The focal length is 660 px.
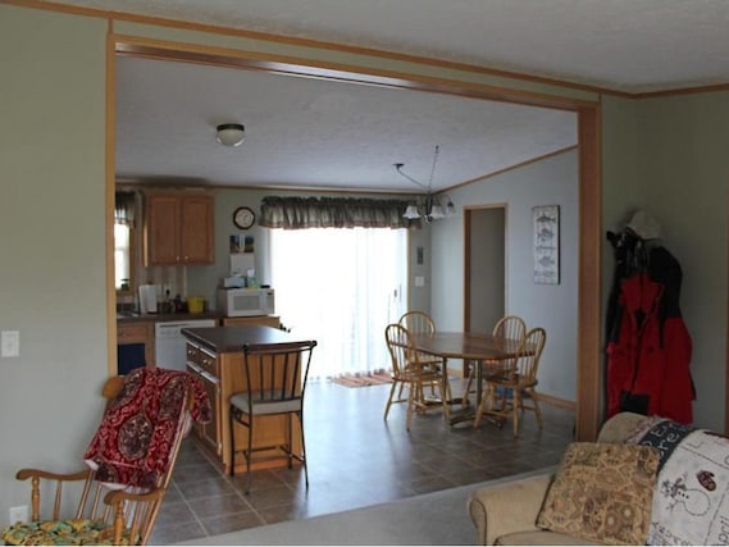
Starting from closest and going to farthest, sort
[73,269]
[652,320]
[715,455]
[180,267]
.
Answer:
[715,455]
[73,269]
[652,320]
[180,267]

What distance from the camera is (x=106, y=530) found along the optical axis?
8.32ft

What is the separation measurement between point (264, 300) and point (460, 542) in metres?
4.30

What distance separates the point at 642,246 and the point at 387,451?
2390 millimetres

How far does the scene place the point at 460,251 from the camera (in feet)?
26.3

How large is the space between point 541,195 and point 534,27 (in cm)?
386

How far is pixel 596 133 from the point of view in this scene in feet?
13.8

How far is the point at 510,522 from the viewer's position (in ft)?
8.28

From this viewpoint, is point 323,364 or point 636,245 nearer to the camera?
point 636,245

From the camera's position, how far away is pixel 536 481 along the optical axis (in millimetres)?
2679

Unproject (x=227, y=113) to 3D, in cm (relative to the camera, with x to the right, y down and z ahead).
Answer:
(-95, -111, 457)

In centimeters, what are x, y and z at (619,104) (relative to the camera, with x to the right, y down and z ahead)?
(167, -111, 426)

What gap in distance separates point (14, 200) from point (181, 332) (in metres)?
3.66

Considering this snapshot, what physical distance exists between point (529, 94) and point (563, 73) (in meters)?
0.22

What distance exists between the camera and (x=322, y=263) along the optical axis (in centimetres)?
807

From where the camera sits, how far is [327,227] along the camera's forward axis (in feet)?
26.0

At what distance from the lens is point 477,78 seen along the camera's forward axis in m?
3.69

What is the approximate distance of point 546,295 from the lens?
6675 mm

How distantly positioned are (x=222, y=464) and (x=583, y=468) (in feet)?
9.49

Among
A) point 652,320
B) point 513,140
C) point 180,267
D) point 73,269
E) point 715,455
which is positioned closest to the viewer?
point 715,455

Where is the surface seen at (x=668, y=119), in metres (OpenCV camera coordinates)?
(1.97, -1.00, 4.21)

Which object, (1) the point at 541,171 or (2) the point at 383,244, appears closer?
(1) the point at 541,171
